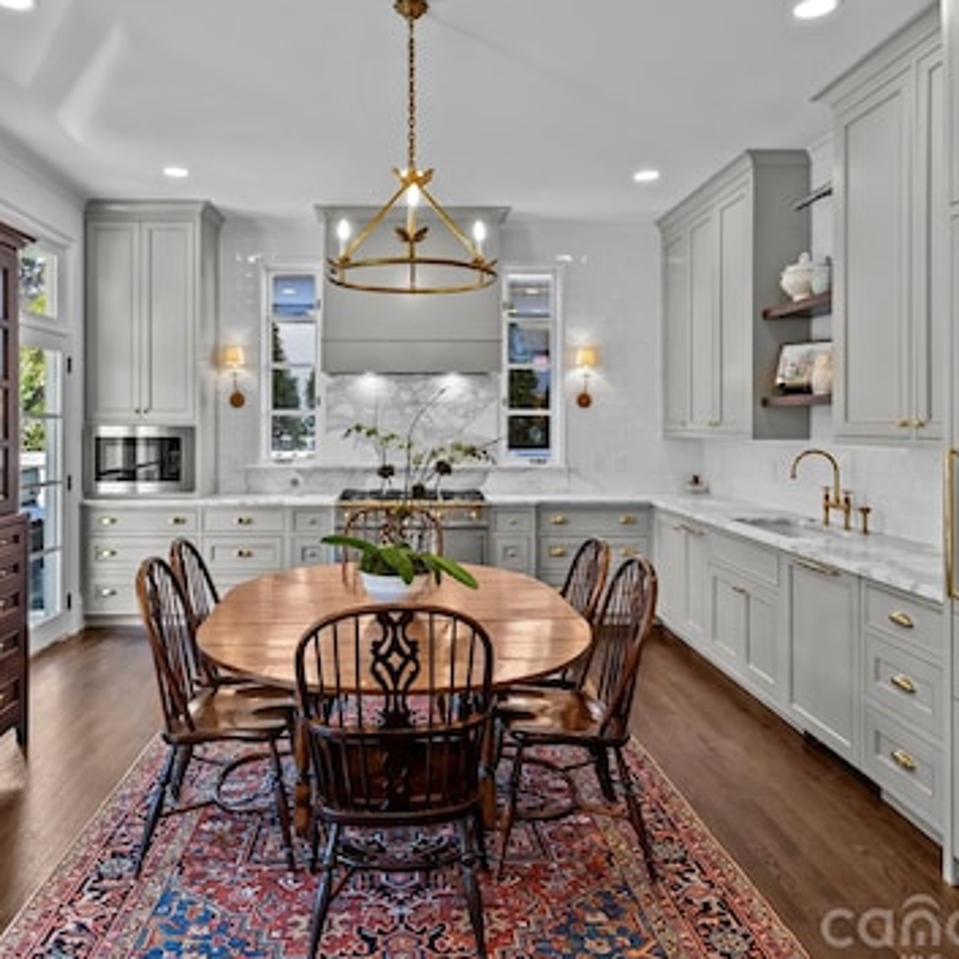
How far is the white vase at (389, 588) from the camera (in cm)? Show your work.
Edges: (358, 574), (430, 580)
True size ≈ 25.6 cm
Size in pixels = √((430 - 358)² + (580 - 574)²) = 72 px
Focal length ≈ 820 px
Depth = focal length · true size / size in pixels = 820 · 25.6 / 72 = 291.6 cm
